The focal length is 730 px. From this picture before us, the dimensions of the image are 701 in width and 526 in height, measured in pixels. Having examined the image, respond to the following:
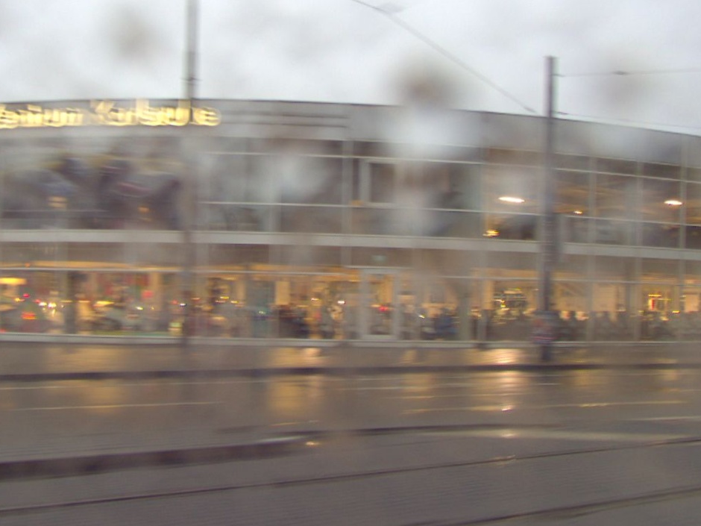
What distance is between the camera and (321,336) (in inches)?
885

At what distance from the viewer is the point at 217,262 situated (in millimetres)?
21871

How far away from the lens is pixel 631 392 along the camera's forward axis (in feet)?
41.8

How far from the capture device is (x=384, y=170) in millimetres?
27718

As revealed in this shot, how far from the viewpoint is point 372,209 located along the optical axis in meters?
23.1

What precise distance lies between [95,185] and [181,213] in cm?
311

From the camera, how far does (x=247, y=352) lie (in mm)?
21907

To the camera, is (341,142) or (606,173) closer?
(341,142)

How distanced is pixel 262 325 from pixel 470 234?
7086mm

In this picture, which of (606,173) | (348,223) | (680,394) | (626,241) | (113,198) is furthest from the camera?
(606,173)

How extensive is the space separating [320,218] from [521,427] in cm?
1449

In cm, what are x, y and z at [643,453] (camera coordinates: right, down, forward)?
(276, 176, 756)

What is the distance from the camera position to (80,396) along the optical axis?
1042 cm

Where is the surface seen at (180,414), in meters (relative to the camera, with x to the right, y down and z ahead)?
(-5.07, 4.35, 21.35)

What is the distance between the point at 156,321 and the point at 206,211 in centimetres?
350

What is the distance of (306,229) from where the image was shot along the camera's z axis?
2245cm

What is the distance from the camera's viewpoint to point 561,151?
26.4m

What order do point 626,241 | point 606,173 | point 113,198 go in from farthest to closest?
point 606,173 > point 626,241 > point 113,198

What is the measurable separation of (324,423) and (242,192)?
15.3 meters

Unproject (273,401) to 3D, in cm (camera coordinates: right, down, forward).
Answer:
(-232, 397, 2180)

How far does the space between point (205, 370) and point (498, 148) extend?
39.3 feet

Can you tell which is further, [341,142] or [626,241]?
[626,241]
